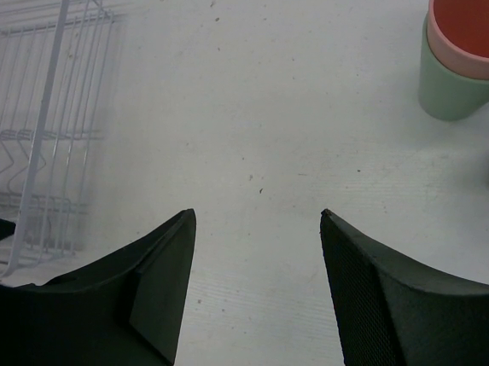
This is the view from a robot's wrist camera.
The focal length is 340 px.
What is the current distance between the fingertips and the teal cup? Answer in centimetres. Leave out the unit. 22.5
